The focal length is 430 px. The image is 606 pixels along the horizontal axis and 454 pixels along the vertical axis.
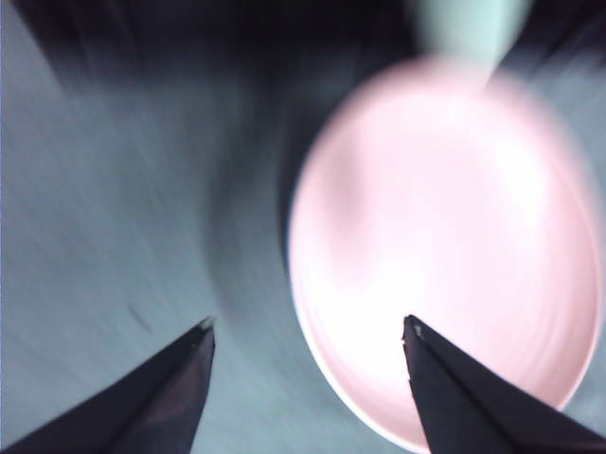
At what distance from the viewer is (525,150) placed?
283mm

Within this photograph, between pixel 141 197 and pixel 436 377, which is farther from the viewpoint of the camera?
pixel 141 197

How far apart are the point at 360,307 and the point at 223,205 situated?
9.7 centimetres

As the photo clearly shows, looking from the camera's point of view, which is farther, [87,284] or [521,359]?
[521,359]

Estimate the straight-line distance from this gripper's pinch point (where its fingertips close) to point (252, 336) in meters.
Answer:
0.120

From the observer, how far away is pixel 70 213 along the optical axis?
0.215 m

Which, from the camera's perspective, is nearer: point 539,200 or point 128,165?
point 128,165

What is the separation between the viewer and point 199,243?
23.1cm

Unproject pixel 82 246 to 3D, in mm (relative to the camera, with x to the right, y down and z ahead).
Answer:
(-113, 9, 216)

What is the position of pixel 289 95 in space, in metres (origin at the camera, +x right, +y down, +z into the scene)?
(-0.012, -0.077, 0.248)

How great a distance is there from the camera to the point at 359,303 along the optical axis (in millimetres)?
249

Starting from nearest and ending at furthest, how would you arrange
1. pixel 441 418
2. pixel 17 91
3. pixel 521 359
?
pixel 441 418 < pixel 17 91 < pixel 521 359

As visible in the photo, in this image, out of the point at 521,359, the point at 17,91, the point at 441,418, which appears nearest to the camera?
the point at 441,418

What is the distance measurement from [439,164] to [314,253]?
0.099m

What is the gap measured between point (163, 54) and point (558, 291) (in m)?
0.277

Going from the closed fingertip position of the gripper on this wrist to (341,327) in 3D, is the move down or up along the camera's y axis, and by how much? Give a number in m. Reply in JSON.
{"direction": "down", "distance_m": 0.027}

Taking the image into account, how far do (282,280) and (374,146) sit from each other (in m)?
0.094

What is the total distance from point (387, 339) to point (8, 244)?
7.99 inches

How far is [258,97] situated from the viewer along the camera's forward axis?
243mm

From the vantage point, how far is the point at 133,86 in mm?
225

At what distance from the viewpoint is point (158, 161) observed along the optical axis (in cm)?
22.7

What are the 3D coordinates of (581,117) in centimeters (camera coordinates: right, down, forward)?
(19.3, -7.8, 30.7)

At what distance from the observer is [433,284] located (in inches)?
10.39

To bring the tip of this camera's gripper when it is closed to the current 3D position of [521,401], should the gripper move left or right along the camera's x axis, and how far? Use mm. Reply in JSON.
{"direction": "right", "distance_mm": 37}

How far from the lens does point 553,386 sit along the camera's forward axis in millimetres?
268

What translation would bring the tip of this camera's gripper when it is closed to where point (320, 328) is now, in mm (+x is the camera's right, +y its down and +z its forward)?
(5, 26, 113)

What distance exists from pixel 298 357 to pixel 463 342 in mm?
104
